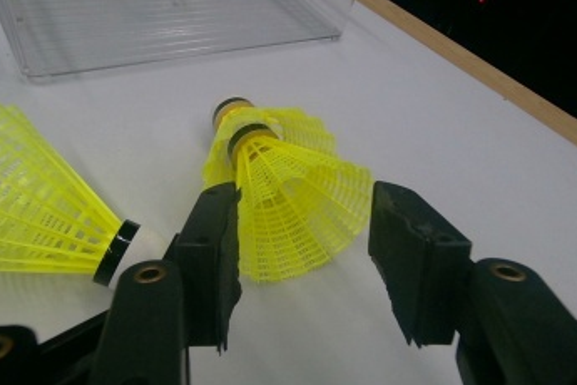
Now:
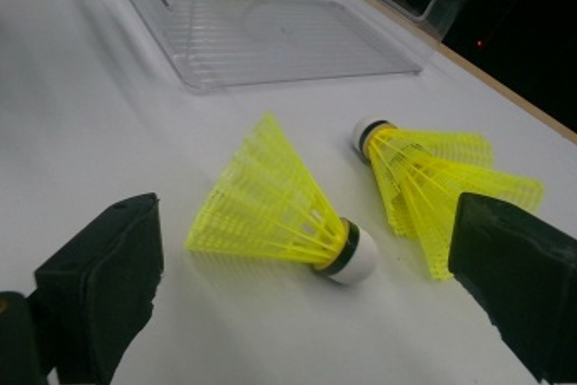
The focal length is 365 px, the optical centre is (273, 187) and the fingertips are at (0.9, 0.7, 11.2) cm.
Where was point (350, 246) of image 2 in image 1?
[112, 254]
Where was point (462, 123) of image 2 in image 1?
[375, 91]
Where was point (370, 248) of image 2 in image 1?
[149, 253]
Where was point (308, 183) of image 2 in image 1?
[56, 179]
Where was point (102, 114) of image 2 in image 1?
out of view
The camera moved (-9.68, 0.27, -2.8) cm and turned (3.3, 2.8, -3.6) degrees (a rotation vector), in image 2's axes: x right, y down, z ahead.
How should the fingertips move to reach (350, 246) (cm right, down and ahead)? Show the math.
Same point in image 1: (112, 254)
Lens distortion: small
With the camera's turn undone = (112, 254) rotated by (-3.3, -2.8, 3.6) degrees = (83, 267)
Parallax in x = 83 - 350 = -267 px
Pixels from centre = 83 - 273 = -190 px
Depth = (focal length * move right - pixels from centre * move ahead) / parallax = (365 * (-9.68) - (-190) * (-2.8)) / (-267) = (-3533.2 - 532) / (-267) = -4065.2 / (-267) = 15.2 cm
Right of the camera = (x - centre x) * depth / focal length = (350 - 273) * 15.2 / 365 = 3.2 cm
Down from the camera = (y - centre y) * depth / focal length = (246 - 187) * 15.2 / 365 = 2.5 cm
Offset = (right, down, depth) - fingertips = (3.2, 2.5, 15.2) - (0.9, 0.7, 11.2) = (2.3, 1.8, 4.0) cm
Would closing now pinch that exact spot? no
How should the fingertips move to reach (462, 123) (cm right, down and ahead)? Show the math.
Same point in image 1: (375, 91)
Lens distortion: small
With the camera's turn undone = (375, 91) rotated by (-3.3, -2.8, 3.6) degrees = (360, 120)
Parallax in x = 360 - 462 = -102 px
Pixels from centre = 360 - 273 = 87 px
Depth = (focal length * move right - pixels from centre * move ahead) / parallax = (365 * (-9.68) - 87 * (-2.8)) / (-102) = (-3533.2 - (-243.6)) / (-102) = -3289.6 / (-102) = 32.3 cm
Right of the camera = (x - centre x) * depth / focal length = (462 - 273) * 32.3 / 365 = 16.7 cm
Down from the camera = (y - centre y) * depth / focal length = (123 - 187) * 32.3 / 365 = -5.7 cm
Offset = (right, down, depth) - fingertips = (16.7, -5.7, 32.3) - (0.9, 0.7, 11.2) = (15.8, -6.4, 21.1) cm
Would closing now pinch that exact spot? no
